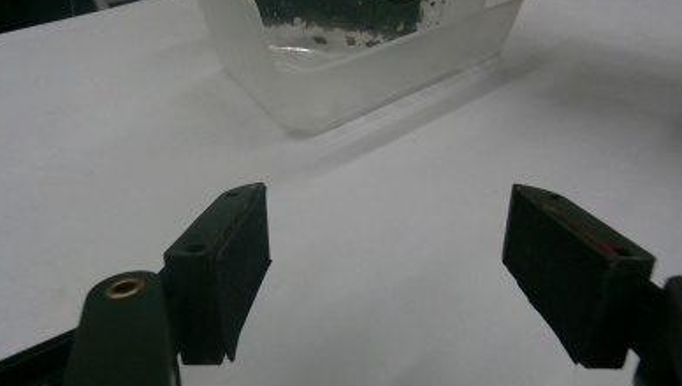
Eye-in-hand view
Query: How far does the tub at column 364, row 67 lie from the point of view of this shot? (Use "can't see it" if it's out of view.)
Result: Roughly 22.9 cm.
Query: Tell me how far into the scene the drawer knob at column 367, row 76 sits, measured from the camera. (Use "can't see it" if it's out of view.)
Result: can't see it
